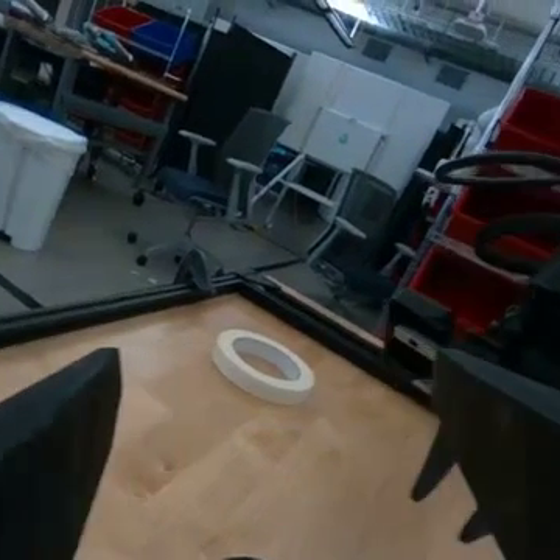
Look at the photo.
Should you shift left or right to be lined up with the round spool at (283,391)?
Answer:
right
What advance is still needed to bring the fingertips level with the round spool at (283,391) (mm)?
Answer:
338 mm
